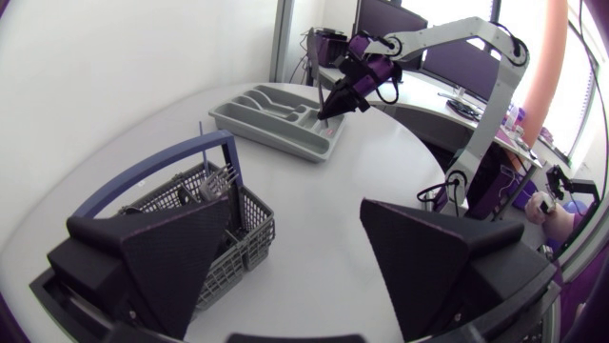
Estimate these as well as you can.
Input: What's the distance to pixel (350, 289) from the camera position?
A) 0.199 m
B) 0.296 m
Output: B
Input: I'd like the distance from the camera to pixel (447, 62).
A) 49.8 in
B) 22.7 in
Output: A
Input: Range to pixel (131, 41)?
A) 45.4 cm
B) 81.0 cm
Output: A
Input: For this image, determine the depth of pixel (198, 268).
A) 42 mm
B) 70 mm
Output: B
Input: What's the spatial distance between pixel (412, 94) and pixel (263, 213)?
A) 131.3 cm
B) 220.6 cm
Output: A
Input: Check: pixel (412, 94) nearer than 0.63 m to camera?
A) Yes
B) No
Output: B
